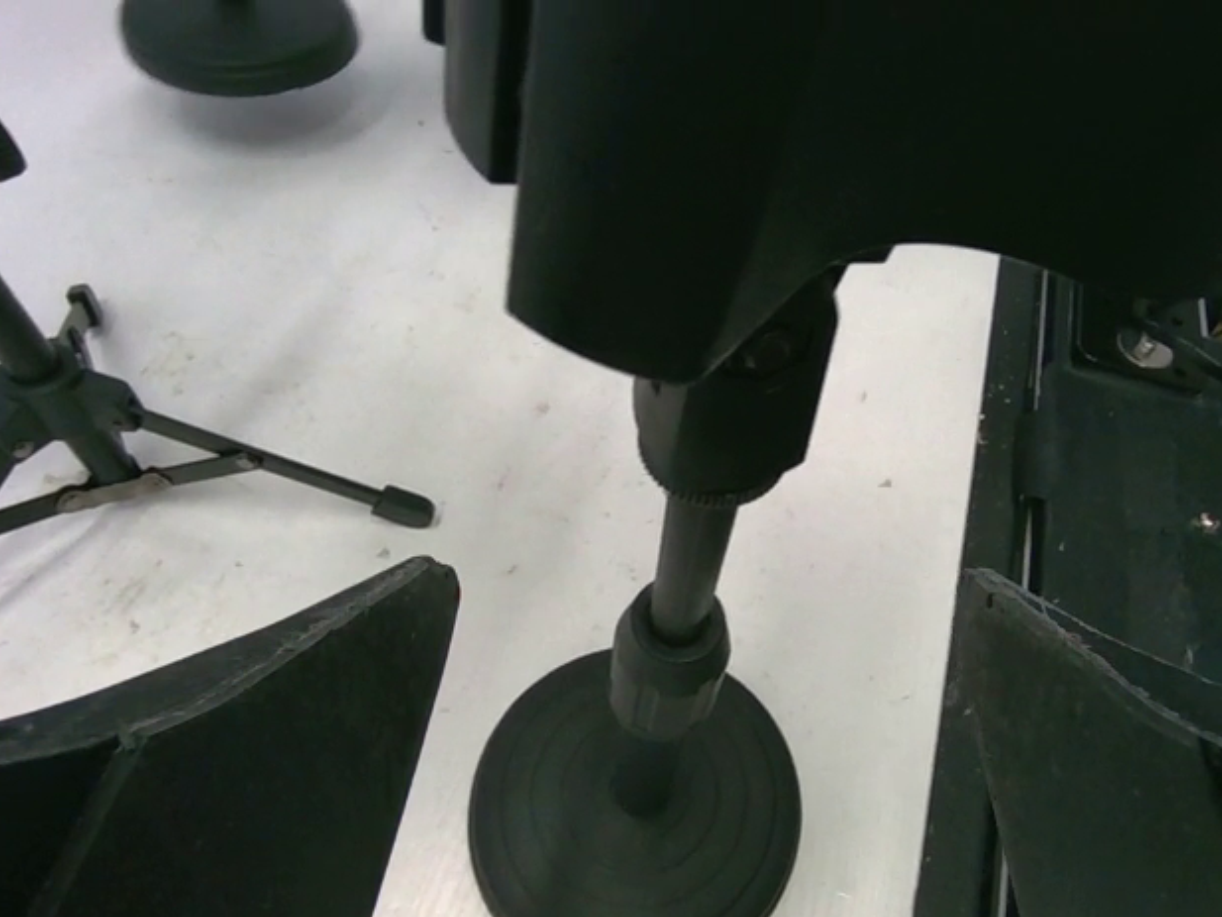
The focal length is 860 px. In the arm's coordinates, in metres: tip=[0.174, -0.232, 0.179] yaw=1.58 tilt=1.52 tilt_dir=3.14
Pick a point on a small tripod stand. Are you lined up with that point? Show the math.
Small tripod stand: pixel (38, 401)
Going straight down, the gripper lands at: (700, 583)
Offset right in the picture ≈ -0.202 m
Offset up in the picture ≈ 0.103 m
Picture right, in the arm's axes = (cos(yaw), sin(yaw)) = (cos(1.58), sin(1.58)) = (-0.009, 1.000)
Picture up, in the arm's axes = (-sin(yaw), cos(yaw)) = (-1.000, -0.009)
Move = offset right × picture right + offset up × picture up = -0.202 × (-0.009, 1.000) + 0.103 × (-1.000, -0.009) = (-0.101, -0.203) m
New position = tip + move = (0.174, -0.232) + (-0.101, -0.203) = (0.073, -0.435) m
Distance to move = √((-0.101)² + (-0.203)²) = 0.227 m
Lined up (within 0.02 m)? 0.227 ≥ 0.02, so no
